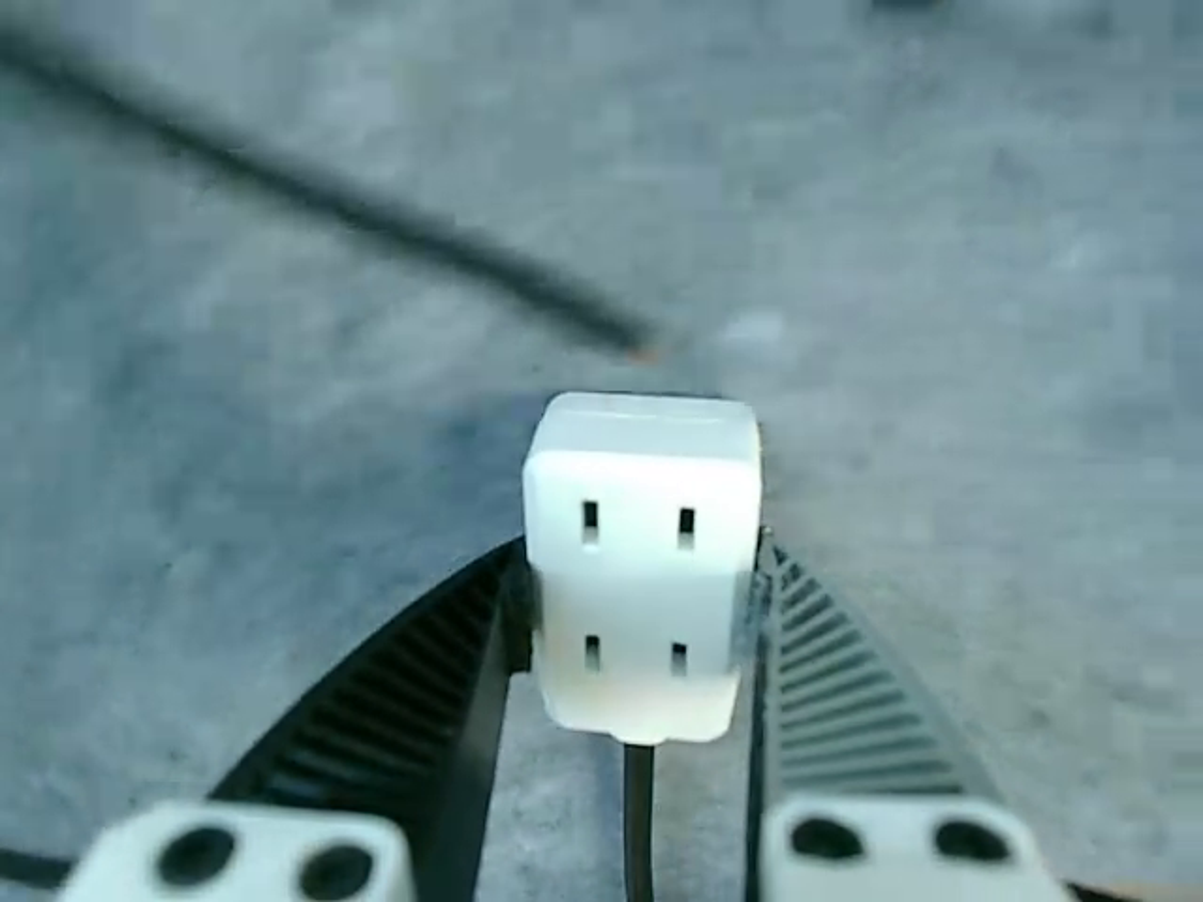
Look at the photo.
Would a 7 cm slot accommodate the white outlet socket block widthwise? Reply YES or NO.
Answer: YES
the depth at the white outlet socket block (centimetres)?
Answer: 12.9 cm
